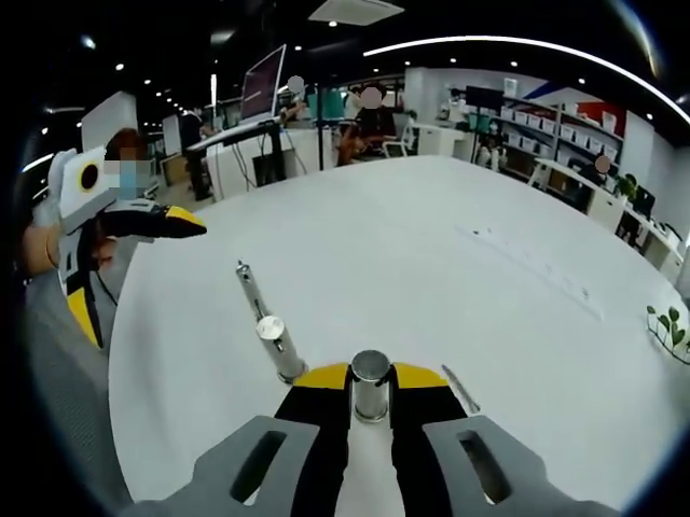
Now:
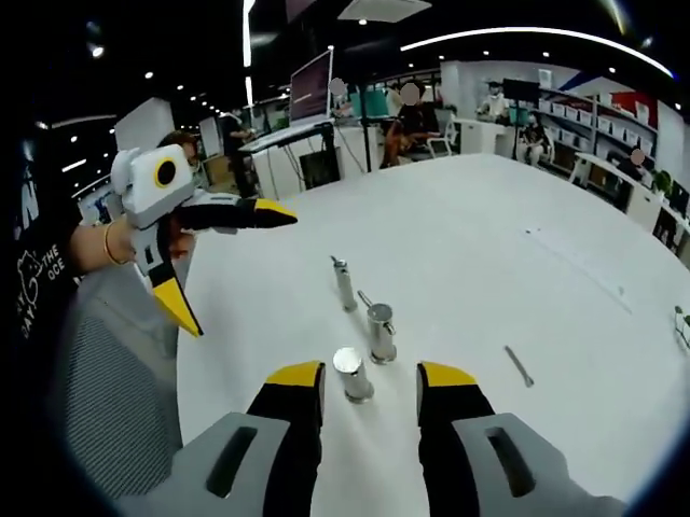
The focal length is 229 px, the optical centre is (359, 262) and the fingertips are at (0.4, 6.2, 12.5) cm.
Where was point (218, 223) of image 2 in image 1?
[136, 231]
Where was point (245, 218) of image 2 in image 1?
[159, 226]
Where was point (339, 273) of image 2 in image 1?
[241, 278]
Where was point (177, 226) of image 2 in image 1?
[102, 232]
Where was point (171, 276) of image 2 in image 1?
[82, 285]
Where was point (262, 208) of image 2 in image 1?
[172, 216]
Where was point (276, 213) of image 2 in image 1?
[185, 222]
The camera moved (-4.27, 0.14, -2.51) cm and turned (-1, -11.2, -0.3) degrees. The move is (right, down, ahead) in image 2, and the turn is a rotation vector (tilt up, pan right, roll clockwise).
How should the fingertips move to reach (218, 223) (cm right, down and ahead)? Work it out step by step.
In image 1: (136, 231)
Lens distortion: too large to triangulate
Estimated depth ≈ 20.5 cm
Right of the camera ≈ -14.8 cm
Down from the camera ≈ -4.1 cm
From the fingertips = (right, down, depth) - fingertips = (-14.8, -4.1, 20.5) - (0.4, 6.2, 12.5) = (-15.2, -10.3, 8.0) cm
Between the fingers? no
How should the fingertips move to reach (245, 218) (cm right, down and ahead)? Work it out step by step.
In image 1: (159, 226)
Lens distortion: too large to triangulate
Estimated depth ≈ 21.1 cm
Right of the camera ≈ -11.7 cm
Down from the camera ≈ -4.6 cm
From the fingertips = (right, down, depth) - fingertips = (-11.7, -4.6, 21.1) - (0.4, 6.2, 12.5) = (-12.1, -10.8, 8.6) cm
Between the fingers? no
